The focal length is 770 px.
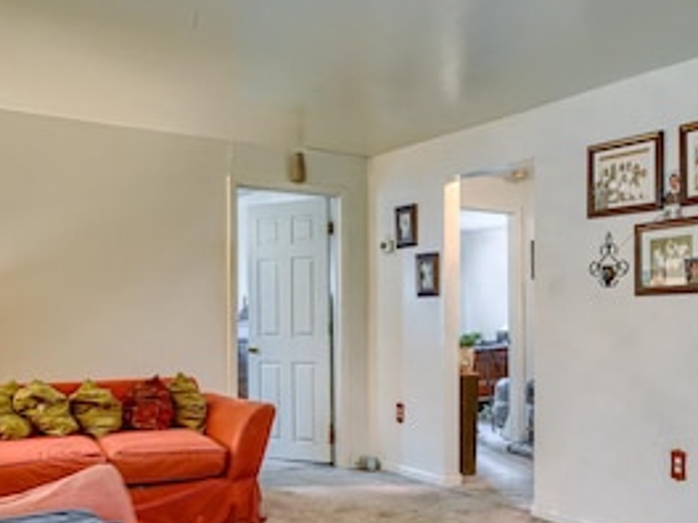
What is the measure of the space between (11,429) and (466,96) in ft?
9.46

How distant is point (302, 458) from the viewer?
5874 mm

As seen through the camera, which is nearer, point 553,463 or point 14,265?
point 553,463

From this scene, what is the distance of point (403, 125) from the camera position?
4876 millimetres

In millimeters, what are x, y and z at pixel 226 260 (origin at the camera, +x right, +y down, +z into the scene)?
(-772, 11, 5369)

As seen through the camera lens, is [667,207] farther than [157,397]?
No

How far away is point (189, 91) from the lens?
4313mm

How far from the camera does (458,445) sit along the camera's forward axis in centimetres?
500

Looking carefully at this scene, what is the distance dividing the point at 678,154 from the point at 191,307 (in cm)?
321

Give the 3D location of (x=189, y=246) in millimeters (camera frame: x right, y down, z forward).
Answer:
(-986, -73, 5266)

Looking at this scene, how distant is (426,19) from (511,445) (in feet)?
13.9

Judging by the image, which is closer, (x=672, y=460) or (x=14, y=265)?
(x=672, y=460)

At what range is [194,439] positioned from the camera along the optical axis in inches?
166

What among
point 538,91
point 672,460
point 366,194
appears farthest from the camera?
point 366,194

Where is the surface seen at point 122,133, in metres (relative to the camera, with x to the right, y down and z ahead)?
(-1.34, -0.77, 5.14)

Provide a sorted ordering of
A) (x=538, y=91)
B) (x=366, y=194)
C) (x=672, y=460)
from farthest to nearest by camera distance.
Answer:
(x=366, y=194) > (x=538, y=91) > (x=672, y=460)

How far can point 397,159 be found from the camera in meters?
5.57

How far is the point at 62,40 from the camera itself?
11.9 feet

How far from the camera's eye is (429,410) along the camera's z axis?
5130 millimetres

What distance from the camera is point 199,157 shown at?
210 inches

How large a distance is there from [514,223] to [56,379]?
3922 millimetres

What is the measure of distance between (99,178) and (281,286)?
1.62 meters

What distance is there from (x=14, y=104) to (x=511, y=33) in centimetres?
294
